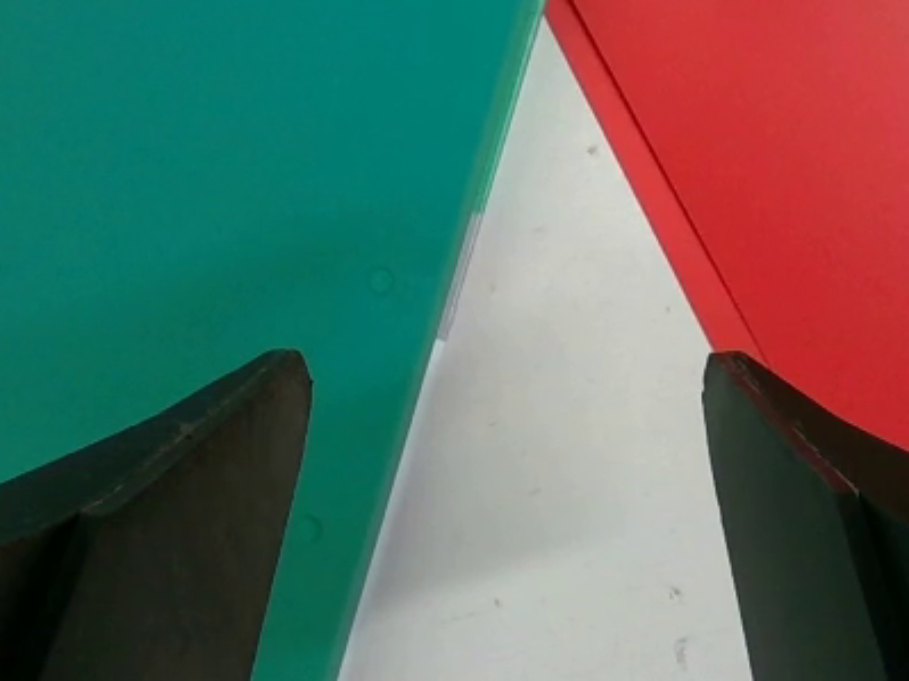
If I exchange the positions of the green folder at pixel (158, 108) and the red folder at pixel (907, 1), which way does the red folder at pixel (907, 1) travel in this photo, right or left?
left
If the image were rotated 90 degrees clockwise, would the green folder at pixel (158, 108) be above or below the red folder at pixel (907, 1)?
above
